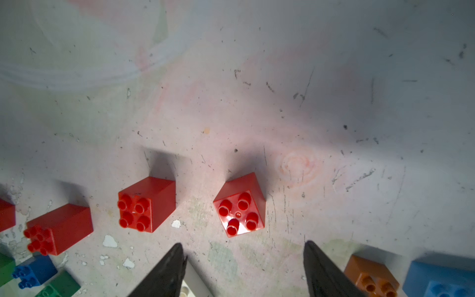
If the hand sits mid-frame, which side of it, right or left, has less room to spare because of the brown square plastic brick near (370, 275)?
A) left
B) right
B) right
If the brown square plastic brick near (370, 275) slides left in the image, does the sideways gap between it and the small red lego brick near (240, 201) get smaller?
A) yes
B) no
A) yes
